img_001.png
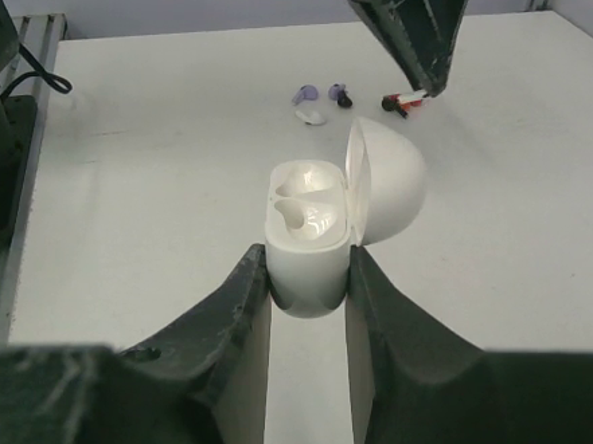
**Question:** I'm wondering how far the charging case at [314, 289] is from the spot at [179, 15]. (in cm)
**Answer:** They're about 68.3 centimeters apart.

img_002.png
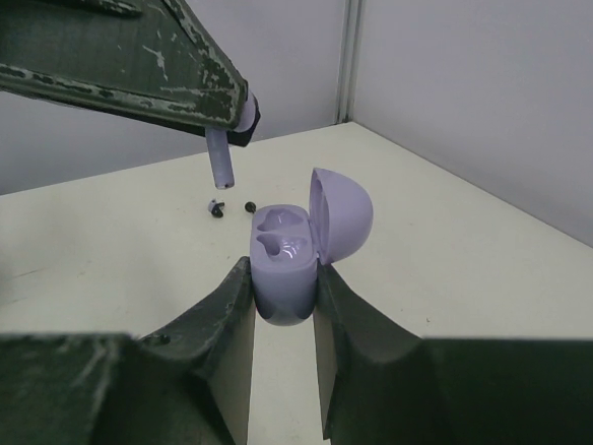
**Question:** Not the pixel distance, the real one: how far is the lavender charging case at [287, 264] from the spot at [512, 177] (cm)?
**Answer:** ~62.4 centimeters

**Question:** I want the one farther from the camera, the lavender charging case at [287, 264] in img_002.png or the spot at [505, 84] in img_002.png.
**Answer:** The spot at [505, 84] in img_002.png is the more distant one.

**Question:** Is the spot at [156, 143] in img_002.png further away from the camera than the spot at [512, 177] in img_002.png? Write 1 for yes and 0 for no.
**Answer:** 1

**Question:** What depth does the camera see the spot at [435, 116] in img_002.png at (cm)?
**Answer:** It's 72.0 centimeters away.

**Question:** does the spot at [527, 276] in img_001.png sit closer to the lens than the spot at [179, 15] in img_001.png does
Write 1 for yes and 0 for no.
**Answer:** 1

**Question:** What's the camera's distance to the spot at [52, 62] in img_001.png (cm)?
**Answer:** Somewhere near 59.2 centimeters.

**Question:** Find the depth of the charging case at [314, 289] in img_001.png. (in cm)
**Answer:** Approximately 12.4 centimeters.

